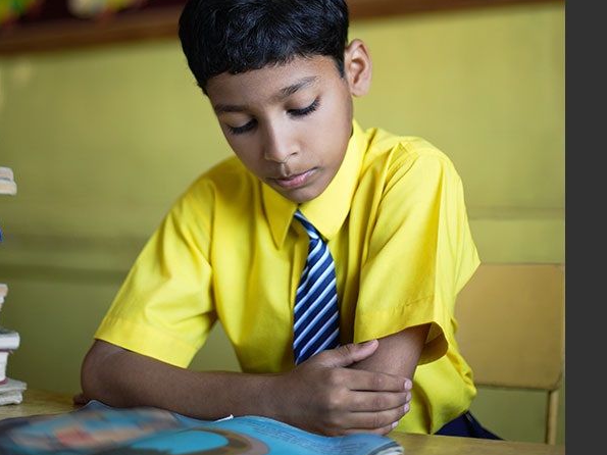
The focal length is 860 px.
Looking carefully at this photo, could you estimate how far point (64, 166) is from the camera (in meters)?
2.59

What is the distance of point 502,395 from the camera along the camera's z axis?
6.72ft

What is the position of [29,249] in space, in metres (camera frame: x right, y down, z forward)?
(-0.84, 0.07, 2.62)

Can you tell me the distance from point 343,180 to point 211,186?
229mm

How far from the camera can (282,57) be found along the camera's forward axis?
44.3 inches

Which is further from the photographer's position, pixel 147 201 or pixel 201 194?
pixel 147 201

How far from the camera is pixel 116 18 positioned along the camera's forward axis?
2.43 metres

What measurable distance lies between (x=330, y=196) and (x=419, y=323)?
0.96 feet

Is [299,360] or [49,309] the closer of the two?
[299,360]

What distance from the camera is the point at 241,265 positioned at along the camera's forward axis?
1.34 m

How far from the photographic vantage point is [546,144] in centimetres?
194

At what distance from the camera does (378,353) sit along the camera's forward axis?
41.0 inches

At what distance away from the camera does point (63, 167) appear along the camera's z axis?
2587 mm

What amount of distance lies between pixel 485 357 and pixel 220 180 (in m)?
0.60

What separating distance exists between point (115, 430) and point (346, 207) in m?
0.50

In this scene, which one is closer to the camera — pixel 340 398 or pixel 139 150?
pixel 340 398

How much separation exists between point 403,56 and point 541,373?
86cm

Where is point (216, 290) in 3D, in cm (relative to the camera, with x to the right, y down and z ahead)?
(-13, 10, 133)

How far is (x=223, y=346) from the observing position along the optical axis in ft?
7.67

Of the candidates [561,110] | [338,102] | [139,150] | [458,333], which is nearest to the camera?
[338,102]

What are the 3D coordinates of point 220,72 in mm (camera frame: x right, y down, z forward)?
(-110, -206, 1146)

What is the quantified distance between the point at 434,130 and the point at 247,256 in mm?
855

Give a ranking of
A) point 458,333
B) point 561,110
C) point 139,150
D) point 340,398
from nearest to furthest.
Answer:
point 340,398 → point 458,333 → point 561,110 → point 139,150
